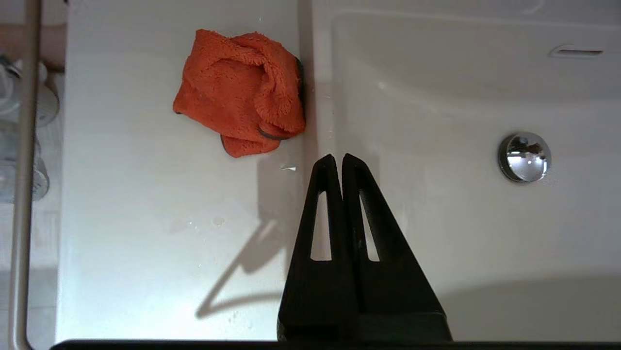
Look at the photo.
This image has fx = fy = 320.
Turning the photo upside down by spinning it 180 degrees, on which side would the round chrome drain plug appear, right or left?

Left.

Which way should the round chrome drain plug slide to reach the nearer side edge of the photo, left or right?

Right.

